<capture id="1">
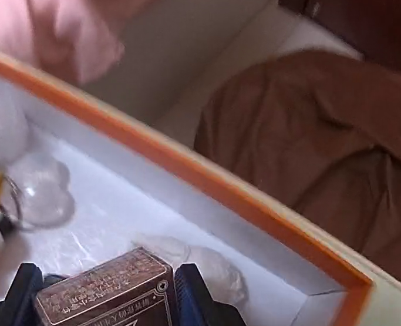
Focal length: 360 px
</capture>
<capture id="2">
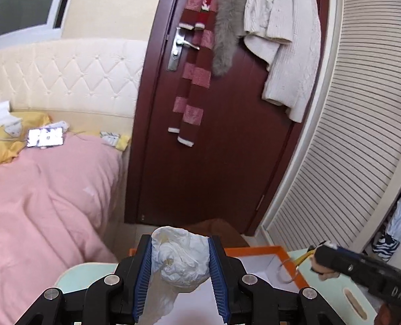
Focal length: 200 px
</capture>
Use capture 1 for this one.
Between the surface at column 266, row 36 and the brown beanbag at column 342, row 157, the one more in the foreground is the brown beanbag at column 342, row 157.
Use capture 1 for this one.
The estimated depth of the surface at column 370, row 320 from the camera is 16.9 centimeters.
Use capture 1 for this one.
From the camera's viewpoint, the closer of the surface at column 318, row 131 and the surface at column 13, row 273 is the surface at column 13, row 273.
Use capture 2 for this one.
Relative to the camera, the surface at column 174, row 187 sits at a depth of 99.5 centimeters.
